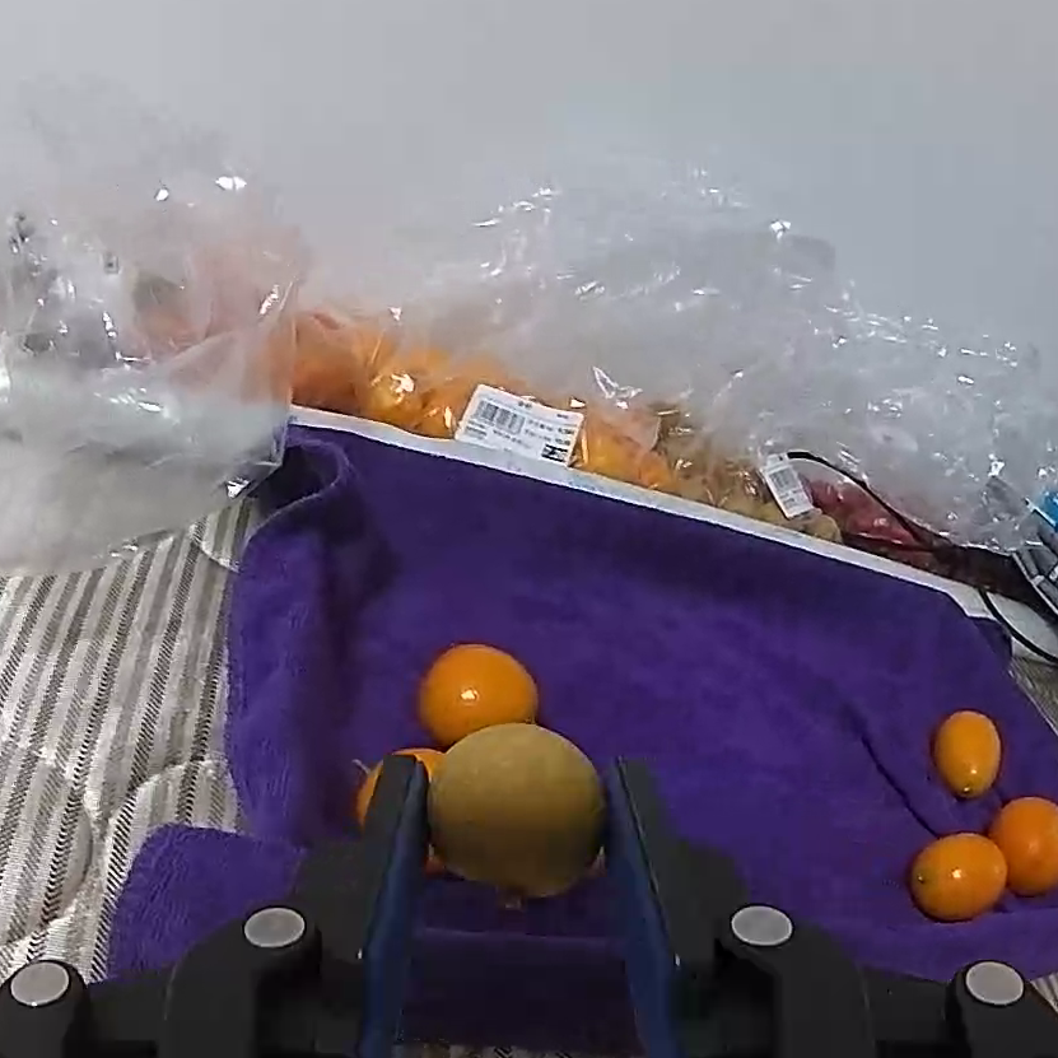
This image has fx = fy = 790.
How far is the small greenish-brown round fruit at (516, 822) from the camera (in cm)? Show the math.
True size ~ 2.6 cm
Opposite edges: (516, 723), (516, 894)
Size in pixels = 894 - 723 = 171 px
Distance = focal length * true size / size in pixels = 790 * 2.6 / 171 = 12.0 cm
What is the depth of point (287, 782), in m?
0.17
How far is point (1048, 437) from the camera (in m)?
0.56
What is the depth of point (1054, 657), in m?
0.40
